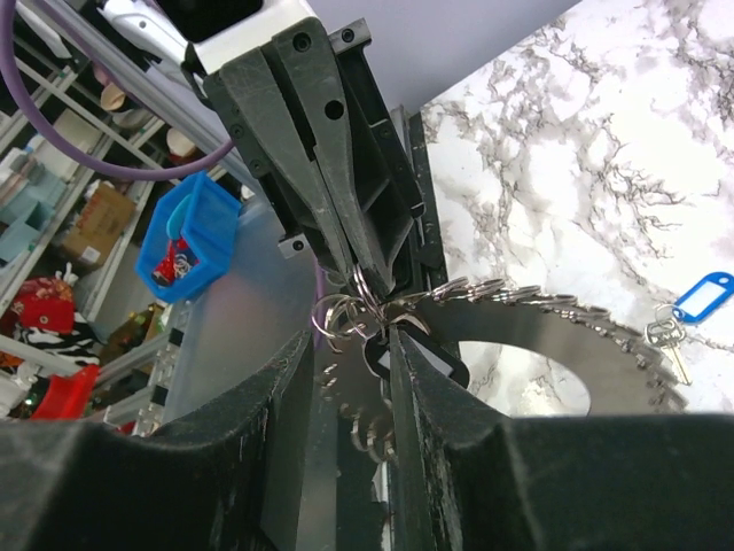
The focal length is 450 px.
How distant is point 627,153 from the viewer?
44.4cm

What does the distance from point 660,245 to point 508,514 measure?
1.365 feet

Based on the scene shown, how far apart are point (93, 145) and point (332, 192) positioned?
276.4cm

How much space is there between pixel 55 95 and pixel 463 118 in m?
2.488

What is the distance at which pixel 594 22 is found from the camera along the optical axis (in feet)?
1.890

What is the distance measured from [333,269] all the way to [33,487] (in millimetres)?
179

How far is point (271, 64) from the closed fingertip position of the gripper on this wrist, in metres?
0.124

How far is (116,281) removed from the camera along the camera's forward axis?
2311 millimetres

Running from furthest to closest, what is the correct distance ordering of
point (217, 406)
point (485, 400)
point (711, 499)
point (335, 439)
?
point (335, 439), point (485, 400), point (217, 406), point (711, 499)

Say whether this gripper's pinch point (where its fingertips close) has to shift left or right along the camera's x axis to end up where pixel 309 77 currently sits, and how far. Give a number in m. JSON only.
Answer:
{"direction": "left", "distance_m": 0.019}

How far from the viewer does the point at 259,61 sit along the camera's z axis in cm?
18.7

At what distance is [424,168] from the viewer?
64.7 cm

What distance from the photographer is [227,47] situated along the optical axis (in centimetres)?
20.2

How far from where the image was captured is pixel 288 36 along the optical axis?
0.601 feet

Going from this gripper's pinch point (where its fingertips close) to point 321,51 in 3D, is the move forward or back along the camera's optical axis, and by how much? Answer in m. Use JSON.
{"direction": "forward", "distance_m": 0.035}

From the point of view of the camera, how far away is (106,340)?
7.087ft

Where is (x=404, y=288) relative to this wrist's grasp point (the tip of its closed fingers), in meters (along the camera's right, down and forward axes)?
(0.047, -0.007, 0.395)

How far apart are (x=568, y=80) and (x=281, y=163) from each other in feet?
1.652

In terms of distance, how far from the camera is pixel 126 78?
0.639 meters

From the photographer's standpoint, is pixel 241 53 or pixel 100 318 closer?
pixel 241 53

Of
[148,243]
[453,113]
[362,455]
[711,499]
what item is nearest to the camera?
[711,499]

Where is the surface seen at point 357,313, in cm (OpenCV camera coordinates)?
(-0.5, 1.3, 16.6)

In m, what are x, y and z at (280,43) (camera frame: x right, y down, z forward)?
(-0.037, -0.097, 0.184)

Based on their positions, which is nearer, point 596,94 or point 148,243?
point 596,94

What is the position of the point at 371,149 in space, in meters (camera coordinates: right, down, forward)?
(0.000, -0.059, 0.208)

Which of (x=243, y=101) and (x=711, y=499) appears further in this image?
(x=243, y=101)

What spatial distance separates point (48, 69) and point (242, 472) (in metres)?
2.937
